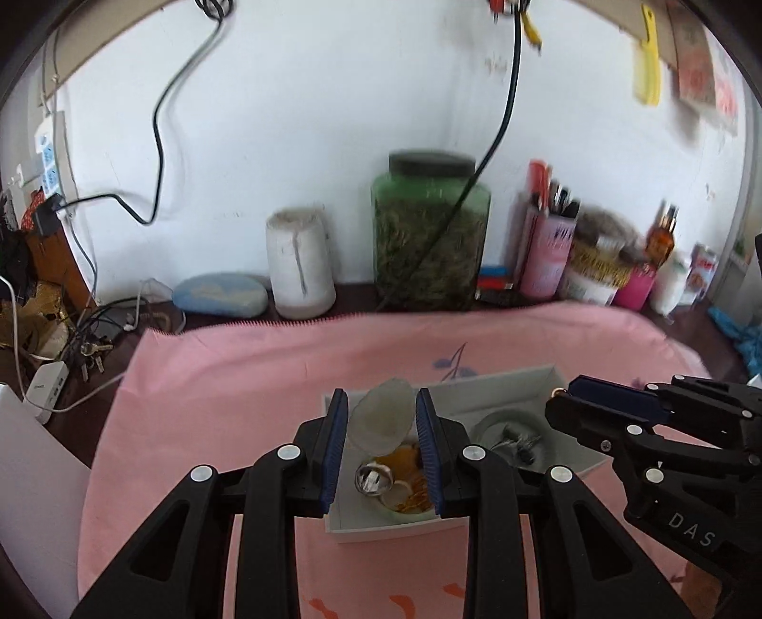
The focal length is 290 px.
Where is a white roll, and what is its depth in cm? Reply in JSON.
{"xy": [299, 264], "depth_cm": 28.9}
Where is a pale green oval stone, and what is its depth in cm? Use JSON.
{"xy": [382, 417], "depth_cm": 12.6}
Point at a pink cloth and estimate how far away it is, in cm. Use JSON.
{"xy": [228, 381], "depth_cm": 25.2}
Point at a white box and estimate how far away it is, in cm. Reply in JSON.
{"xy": [518, 378], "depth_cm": 21.0}
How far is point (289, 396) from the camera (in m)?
0.245
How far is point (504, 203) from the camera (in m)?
0.326
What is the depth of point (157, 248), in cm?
32.0
